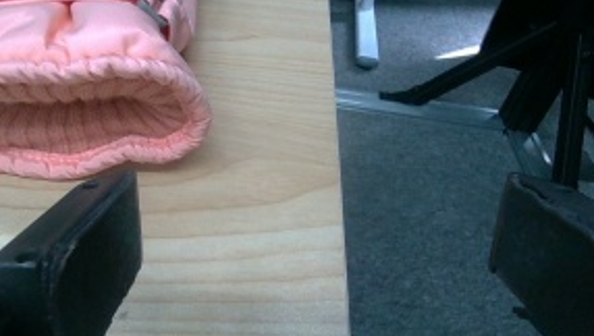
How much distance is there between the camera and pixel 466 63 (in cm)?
119.0

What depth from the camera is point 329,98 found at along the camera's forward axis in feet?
0.697

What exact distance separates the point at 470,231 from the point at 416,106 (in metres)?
0.434

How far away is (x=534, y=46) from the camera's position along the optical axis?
43.47 inches

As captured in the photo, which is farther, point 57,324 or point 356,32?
point 356,32

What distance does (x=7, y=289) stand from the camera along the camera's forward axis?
2.32 inches

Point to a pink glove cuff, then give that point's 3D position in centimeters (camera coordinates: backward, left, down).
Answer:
[50,84], at (-12.6, 7.1, -2.4)

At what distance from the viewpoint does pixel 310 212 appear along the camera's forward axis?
0.524 feet

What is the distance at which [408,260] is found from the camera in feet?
2.944

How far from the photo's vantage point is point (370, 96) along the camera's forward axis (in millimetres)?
1293

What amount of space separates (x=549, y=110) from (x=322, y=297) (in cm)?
139.1

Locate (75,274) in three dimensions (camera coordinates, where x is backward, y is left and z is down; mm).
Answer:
(-66, 33, 16)

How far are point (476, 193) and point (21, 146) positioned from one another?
105.3 cm

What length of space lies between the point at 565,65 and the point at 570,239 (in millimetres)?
1191

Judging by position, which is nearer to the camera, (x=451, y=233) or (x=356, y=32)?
(x=451, y=233)

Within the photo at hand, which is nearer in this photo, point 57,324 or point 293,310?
point 57,324

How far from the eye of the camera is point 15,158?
0.484 ft

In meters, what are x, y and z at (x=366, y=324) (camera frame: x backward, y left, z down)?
(-0.786, -0.120, 0.273)
